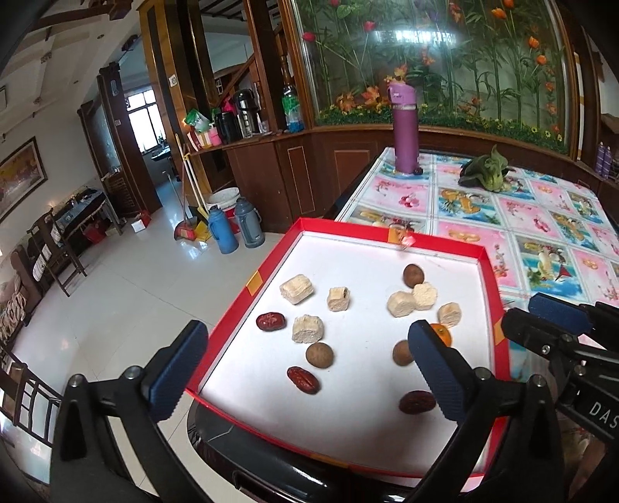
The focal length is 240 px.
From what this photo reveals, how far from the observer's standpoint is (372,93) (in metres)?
1.076

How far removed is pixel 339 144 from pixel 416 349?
1.427 meters

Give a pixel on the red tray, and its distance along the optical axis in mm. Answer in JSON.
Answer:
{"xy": [391, 231], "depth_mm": 284}

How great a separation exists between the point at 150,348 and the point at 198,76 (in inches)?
82.68

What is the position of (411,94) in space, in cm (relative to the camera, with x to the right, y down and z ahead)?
(23.0, -35.1, 39.7)

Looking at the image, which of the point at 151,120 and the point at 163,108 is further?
the point at 151,120

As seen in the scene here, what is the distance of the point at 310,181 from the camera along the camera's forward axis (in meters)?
1.545

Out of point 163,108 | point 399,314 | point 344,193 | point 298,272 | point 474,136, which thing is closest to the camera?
point 399,314

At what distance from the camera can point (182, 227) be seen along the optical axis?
2.010 m

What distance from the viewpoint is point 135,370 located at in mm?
60

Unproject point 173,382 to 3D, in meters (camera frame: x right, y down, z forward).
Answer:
(-0.049, 0.046, 0.068)

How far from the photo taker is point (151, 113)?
12.031 feet

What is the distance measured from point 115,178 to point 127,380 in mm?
4198

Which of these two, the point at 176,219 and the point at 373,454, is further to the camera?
the point at 176,219

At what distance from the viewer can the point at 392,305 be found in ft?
0.684

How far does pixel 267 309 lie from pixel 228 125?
5.123 feet

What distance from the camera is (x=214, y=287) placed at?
145.0cm

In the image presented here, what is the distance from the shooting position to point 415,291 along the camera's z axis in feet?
0.713
